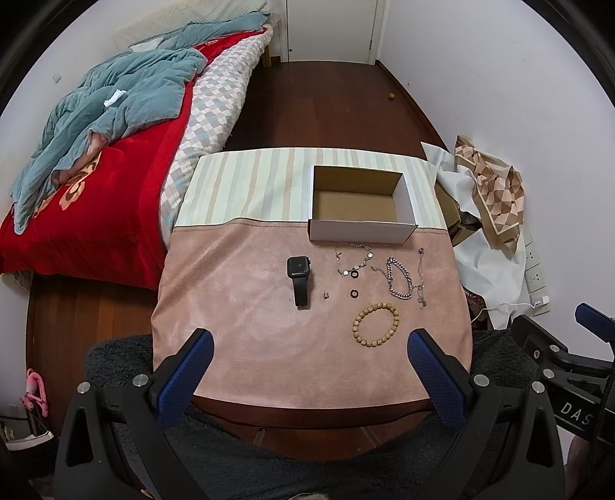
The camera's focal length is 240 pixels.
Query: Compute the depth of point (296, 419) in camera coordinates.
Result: about 30.5 centimetres
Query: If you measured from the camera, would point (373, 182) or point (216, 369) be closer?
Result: point (216, 369)
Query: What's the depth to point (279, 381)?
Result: about 32.8 centimetres
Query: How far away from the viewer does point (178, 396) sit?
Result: about 7.0 centimetres
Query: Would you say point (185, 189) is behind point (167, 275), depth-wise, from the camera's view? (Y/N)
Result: Y
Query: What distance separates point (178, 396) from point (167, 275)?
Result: about 38.8 centimetres
